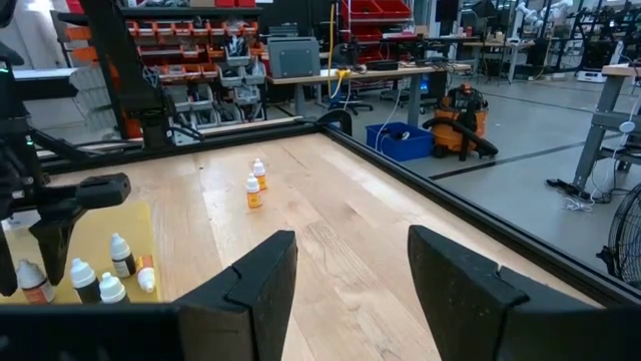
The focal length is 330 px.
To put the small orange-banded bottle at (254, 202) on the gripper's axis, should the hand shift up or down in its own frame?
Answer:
Down.
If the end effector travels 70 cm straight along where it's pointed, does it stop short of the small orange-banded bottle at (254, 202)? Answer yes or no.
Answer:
No.
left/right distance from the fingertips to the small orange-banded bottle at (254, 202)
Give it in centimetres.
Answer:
10.7 cm to the left.
